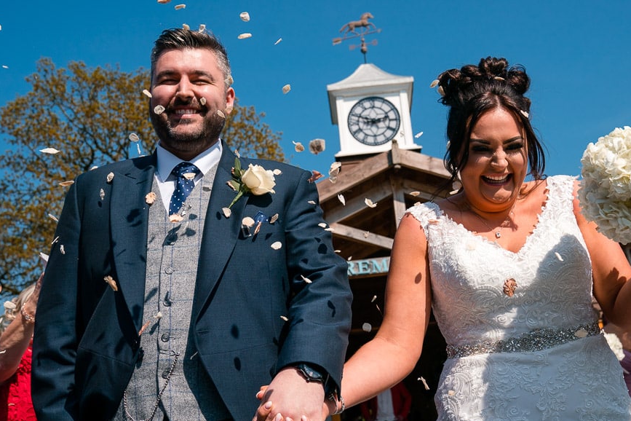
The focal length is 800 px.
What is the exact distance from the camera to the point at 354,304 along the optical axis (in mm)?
16328

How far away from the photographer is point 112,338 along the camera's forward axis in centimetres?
254

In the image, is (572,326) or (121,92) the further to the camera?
(121,92)

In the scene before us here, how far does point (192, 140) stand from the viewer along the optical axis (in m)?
2.83

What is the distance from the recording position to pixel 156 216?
9.05 ft

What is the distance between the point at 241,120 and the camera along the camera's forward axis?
26.2 meters

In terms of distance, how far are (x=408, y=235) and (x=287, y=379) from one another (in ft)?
3.69

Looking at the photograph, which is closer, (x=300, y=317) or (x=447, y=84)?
(x=300, y=317)

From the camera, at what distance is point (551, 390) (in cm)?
288

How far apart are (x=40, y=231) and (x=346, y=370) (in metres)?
22.3

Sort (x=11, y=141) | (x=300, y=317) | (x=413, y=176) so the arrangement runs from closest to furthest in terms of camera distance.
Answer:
(x=300, y=317)
(x=413, y=176)
(x=11, y=141)

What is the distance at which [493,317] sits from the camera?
9.89 feet

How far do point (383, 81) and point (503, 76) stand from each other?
23.1 meters

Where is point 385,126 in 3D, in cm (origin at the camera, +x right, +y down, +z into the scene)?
(225, -271, 2572)

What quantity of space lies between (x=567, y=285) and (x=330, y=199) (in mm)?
9223

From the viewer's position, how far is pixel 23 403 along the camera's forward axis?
4.50m

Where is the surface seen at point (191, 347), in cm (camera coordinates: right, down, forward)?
(-38, 42, 248)

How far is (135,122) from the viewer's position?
25.0 meters

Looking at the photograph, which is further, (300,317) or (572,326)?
(572,326)

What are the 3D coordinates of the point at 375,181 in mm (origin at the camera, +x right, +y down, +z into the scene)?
(934, -461, 12506)

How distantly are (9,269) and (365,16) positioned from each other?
637 inches

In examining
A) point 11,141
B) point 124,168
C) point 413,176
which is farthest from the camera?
point 11,141

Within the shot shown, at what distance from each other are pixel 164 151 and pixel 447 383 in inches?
54.3
